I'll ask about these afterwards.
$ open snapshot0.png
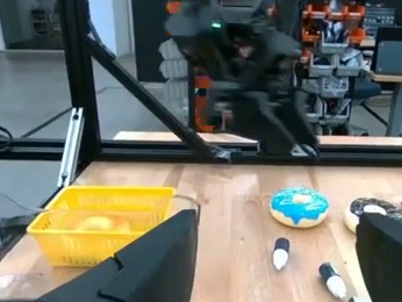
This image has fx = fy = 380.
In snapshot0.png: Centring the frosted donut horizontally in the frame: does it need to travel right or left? Left.
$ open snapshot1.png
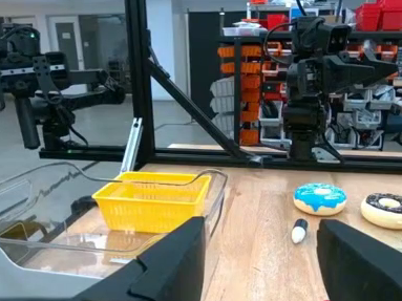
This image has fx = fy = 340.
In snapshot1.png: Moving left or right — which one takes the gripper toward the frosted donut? Right.
